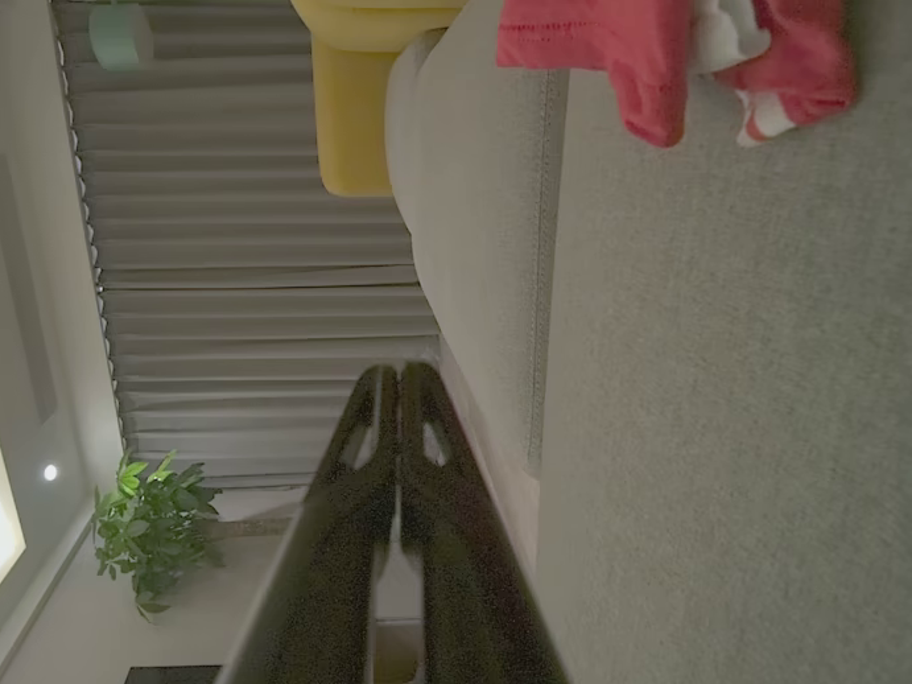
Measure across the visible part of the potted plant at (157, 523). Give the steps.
Actual size ≈ 66.4 cm
Endpoints: (98, 570), (205, 486)
Size in the image = √((205 - 98)² + (570 - 486)²) = 136 px
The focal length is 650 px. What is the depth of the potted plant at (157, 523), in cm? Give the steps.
Depth = focal length × actual size / size in the image = 650 × 66.4 / 136 = 317.4 cm
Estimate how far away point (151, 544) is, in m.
3.324
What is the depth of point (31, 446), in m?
3.595
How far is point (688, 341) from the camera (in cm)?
21.8
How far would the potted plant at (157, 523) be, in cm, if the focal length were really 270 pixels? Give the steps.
Depth = focal length × actual size / size in the image = 270 × 66.4 / 136 = 131.8 cm
